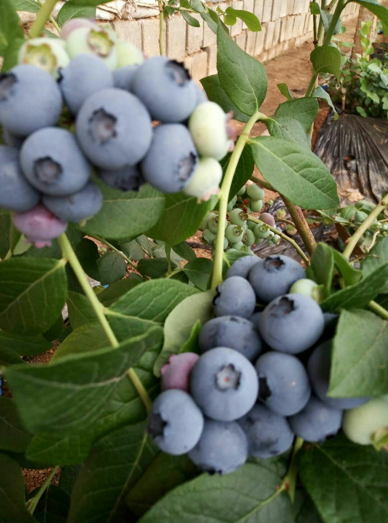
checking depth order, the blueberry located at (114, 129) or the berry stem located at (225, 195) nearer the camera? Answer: The blueberry.
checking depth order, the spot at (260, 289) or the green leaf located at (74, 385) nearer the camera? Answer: The green leaf located at (74, 385).
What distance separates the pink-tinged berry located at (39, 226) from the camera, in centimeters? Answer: Roughly 15.4 cm.
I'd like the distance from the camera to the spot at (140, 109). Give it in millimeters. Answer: Roughly 140 mm.
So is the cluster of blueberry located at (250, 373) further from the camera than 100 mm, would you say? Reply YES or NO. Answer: YES.
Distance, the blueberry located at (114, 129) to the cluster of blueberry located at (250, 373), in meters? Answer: Roughly 0.068 m.
